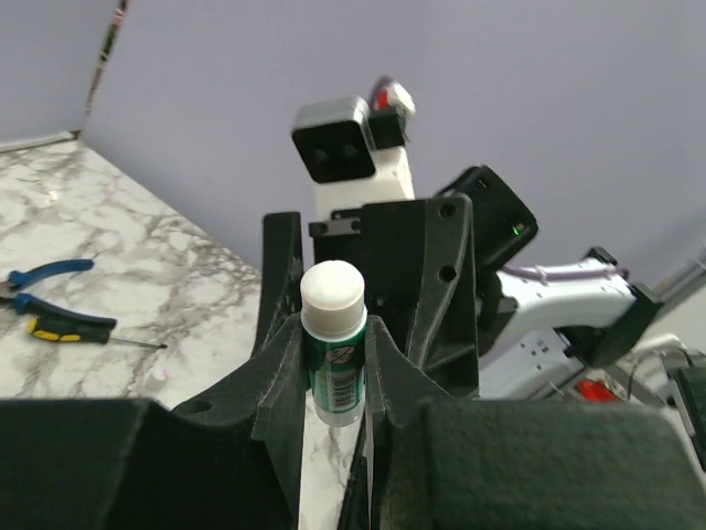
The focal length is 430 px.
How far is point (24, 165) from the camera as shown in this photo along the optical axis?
67.8 centimetres

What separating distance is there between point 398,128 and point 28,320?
0.502m

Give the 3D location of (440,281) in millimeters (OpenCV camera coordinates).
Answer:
(39, 5, 200)

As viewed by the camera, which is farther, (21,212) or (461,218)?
(21,212)

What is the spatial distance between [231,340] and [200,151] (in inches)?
14.84

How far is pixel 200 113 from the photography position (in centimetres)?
78.9

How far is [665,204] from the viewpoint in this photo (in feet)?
2.329

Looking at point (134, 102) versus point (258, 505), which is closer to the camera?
point (258, 505)

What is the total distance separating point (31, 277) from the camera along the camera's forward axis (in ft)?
1.714

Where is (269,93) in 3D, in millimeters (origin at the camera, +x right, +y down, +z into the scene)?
(-152, -309, 751)

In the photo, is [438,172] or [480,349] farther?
[438,172]

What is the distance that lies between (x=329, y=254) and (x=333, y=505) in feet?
1.462

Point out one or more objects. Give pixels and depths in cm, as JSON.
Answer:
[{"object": "black-and-yellow handle", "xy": [72, 325], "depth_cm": 50.4}]

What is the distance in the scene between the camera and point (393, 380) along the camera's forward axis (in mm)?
89

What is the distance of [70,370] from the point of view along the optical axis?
19.14 inches

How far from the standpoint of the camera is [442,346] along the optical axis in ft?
0.698

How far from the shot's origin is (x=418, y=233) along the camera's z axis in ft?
0.732

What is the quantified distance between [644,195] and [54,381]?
0.878 meters
